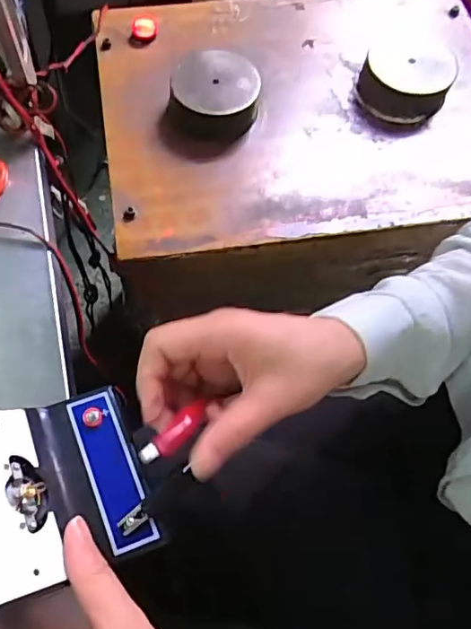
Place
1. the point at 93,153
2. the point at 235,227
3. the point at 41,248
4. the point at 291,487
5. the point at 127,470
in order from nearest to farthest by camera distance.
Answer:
the point at 127,470, the point at 41,248, the point at 291,487, the point at 235,227, the point at 93,153

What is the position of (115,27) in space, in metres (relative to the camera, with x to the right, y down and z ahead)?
(-0.148, -0.348, 0.644)

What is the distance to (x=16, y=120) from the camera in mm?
394

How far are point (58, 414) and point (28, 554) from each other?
0.087 metres

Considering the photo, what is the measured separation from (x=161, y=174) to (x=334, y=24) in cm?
31.4

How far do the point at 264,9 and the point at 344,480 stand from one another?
569mm

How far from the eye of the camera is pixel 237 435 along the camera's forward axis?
28.4cm

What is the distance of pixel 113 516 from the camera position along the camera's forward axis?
0.274 metres

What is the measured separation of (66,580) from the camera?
247 millimetres

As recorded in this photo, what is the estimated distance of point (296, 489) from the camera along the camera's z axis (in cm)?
47.2

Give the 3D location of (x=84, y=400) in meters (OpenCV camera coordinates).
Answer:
(-0.090, 0.051, 0.306)

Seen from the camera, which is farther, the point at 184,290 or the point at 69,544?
the point at 184,290

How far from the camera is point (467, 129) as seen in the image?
0.624 meters

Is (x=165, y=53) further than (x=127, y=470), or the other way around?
(x=165, y=53)

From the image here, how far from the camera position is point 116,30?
25.30 inches

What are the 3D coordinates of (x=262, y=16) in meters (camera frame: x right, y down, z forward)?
(0.029, -0.368, 0.682)

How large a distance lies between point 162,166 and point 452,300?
31.7cm

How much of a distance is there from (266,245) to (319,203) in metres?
0.073

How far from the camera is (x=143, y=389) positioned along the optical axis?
0.292m

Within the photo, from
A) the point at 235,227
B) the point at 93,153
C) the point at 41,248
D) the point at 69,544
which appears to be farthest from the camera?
the point at 93,153

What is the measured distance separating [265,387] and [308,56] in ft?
1.652

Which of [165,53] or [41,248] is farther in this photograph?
[165,53]

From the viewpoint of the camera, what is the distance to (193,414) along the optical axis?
302mm
